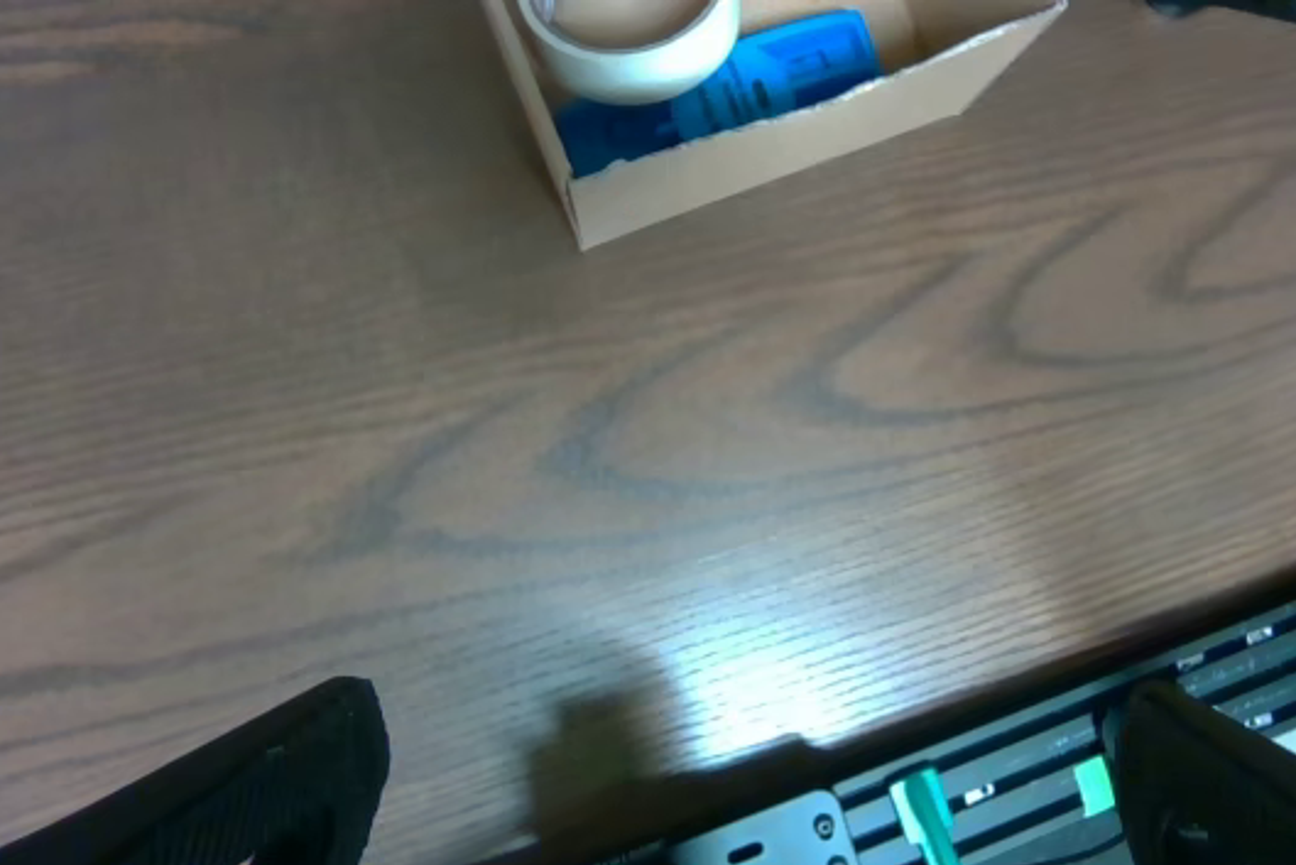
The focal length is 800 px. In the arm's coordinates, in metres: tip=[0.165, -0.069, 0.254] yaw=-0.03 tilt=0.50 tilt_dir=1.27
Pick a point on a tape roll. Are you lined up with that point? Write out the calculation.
Tape roll: pixel (648, 74)
Where the gripper would land: (653, 533)
Offset right in the image: about -0.008 m
Offset up in the image: about 0.184 m
Image right, in the arm's axes = (cos(yaw), sin(yaw)) = (cos(-0.03), sin(-0.03)) = (1.000, -0.030)
Image up, in the arm's axes = (-sin(yaw), cos(yaw)) = (0.030, 1.000)
Move = offset right * image right + offset up * image up = -0.008 * (1.000, -0.030) + 0.184 * (0.030, 1.000) = (-0.002, 0.184) m
Goal = tip + move = (0.165, -0.069) + (-0.002, 0.184) = (0.163, 0.115) m
Distance to move = sqrt((-0.002)^2 + 0.184^2) = 0.184 m
Lined up (within 0.02 m)? 0.184 >= 0.02, so no
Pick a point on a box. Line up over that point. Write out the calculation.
Box: pixel (630, 187)
Where the gripper would land: (653, 533)
Offset right in the image: about -0.013 m
Offset up in the image: about 0.130 m
Image right, in the arm's axes = (cos(yaw), sin(yaw)) = (cos(-0.03), sin(-0.03)) = (1.000, -0.030)
Image up, in the arm's axes = (-sin(yaw), cos(yaw)) = (0.030, 1.000)
Move = offset right * image right + offset up * image up = -0.013 * (1.000, -0.030) + 0.130 * (0.030, 1.000) = (-0.009, 0.130) m
Goal = tip + move = (0.165, -0.069) + (-0.009, 0.130) = (0.156, 0.061) m
Distance to move = sqrt((-0.009)^2 + 0.130^2) = 0.130 m
Lined up before the move (within 0.02 m)? 0.130 >= 0.02, so no
